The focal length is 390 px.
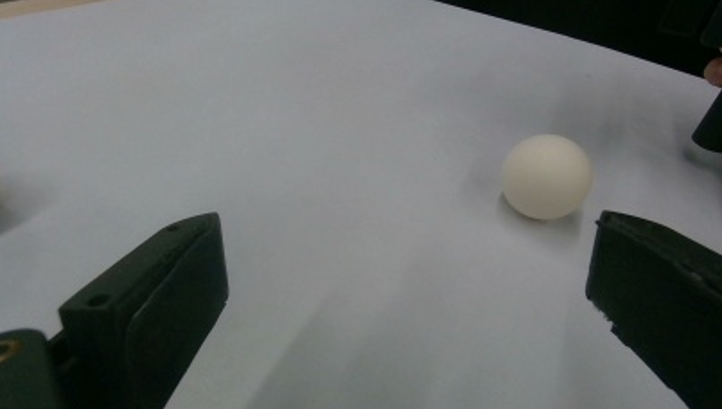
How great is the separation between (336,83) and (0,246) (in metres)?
0.200

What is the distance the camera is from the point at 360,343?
0.138 meters

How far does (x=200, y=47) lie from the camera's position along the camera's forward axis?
293 millimetres

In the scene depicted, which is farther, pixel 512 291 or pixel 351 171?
pixel 351 171

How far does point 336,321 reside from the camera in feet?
0.471

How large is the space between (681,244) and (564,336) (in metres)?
0.097

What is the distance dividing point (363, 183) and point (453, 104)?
10.9cm

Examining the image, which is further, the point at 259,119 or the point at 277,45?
the point at 277,45

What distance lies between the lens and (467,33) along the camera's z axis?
0.373m

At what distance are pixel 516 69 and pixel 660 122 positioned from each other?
0.113 metres

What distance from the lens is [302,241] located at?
0.557 ft

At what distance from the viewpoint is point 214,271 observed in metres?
0.083

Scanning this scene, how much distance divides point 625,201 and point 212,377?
0.221 metres

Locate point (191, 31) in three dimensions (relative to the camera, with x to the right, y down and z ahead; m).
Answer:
(-0.136, -0.139, 0.312)

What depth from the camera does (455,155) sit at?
0.227 metres

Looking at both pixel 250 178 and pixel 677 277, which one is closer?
pixel 677 277

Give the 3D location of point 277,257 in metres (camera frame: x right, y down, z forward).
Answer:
(-0.034, 0.022, 0.162)

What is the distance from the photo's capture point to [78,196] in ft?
0.573

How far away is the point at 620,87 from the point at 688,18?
11.1 cm

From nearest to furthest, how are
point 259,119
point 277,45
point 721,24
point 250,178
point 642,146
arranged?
point 721,24, point 250,178, point 259,119, point 642,146, point 277,45

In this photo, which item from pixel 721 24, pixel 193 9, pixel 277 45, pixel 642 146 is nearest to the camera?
pixel 721 24

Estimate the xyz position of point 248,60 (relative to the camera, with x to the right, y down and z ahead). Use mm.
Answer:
(-83, -107, 287)

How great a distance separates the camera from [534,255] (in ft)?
0.581
